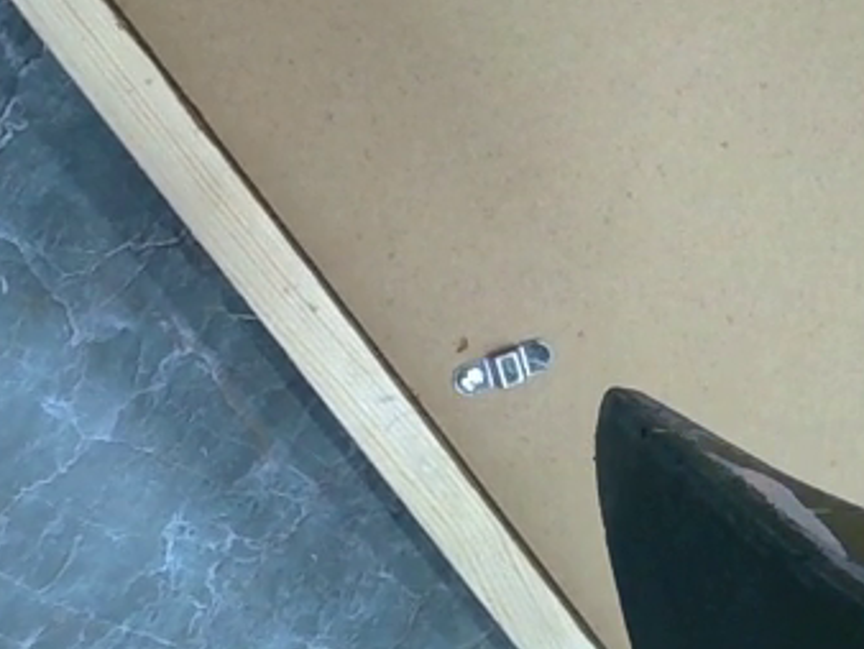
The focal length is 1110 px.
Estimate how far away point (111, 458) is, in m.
0.261
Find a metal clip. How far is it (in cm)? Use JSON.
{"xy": [497, 371], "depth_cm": 25.3}
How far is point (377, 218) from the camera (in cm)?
24.4
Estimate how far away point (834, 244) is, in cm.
25.6
